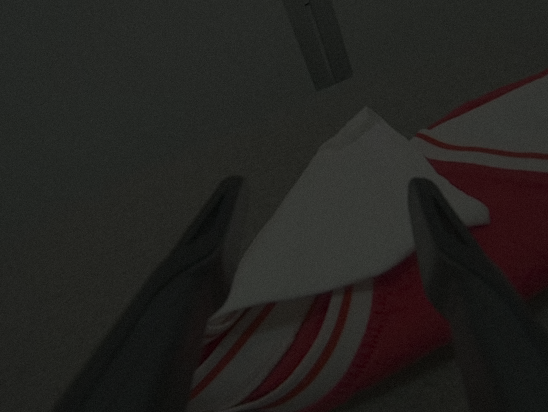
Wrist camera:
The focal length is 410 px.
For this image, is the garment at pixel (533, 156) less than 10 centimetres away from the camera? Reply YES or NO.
NO
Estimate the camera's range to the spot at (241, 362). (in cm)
16.4 centimetres
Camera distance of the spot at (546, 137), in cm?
17.5 centimetres
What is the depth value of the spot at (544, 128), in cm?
18.0 centimetres
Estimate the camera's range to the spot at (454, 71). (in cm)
32.1 centimetres
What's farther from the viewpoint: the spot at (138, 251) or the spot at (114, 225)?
the spot at (114, 225)
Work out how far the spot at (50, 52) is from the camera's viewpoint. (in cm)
61.7 centimetres
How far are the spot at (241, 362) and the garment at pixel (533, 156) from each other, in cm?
15.4 centimetres
